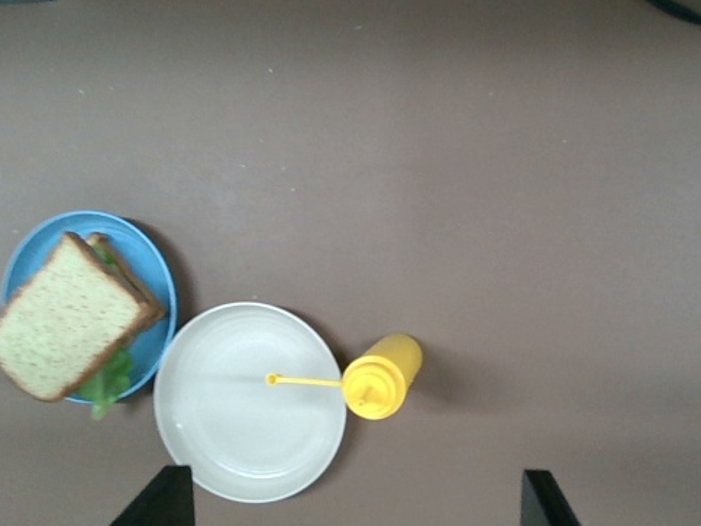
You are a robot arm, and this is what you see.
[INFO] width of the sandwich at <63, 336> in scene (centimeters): 13
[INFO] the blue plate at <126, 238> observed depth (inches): 23
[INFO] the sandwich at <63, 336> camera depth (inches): 21
